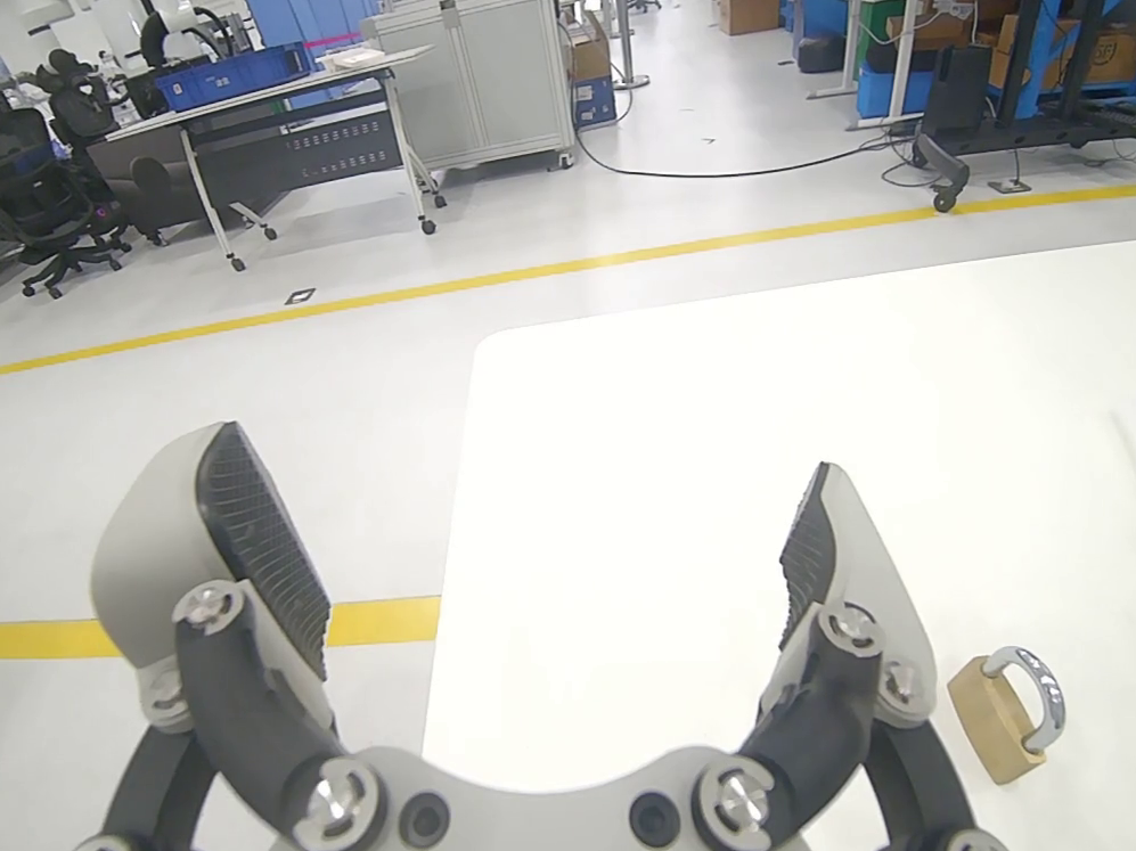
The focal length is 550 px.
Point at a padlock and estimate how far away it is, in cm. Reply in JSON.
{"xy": [1002, 734], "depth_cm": 21.4}
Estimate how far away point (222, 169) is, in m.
2.616
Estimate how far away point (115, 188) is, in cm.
304.9
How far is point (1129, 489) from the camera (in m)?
0.300
